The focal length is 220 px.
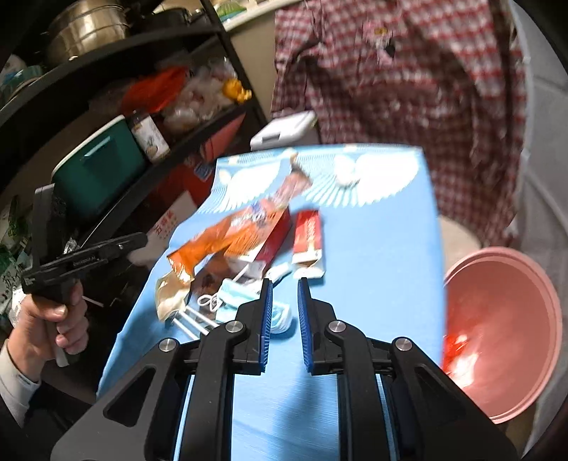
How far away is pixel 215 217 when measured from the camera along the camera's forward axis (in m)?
0.428

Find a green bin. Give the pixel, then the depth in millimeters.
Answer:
(103, 170), 343 millimeters

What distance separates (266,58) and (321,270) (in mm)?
794

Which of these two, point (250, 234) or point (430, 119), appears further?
point (430, 119)

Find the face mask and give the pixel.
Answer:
(238,296)

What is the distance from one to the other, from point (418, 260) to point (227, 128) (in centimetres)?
70.2

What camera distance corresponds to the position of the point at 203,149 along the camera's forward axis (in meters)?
0.610

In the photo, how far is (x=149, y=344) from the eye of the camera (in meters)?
0.253

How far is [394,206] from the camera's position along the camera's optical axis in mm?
291

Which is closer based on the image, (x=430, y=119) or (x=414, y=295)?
(x=414, y=295)

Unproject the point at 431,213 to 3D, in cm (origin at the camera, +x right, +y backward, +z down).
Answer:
(20.3, -25.0, -2.4)

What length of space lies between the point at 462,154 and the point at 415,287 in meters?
0.507

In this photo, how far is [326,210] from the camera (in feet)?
1.134

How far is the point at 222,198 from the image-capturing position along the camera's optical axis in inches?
19.25

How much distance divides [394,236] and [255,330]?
232mm

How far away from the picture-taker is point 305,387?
163 mm

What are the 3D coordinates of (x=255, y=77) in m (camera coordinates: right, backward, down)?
(-0.111, -0.703, -0.602)

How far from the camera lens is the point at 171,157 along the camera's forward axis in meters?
0.477
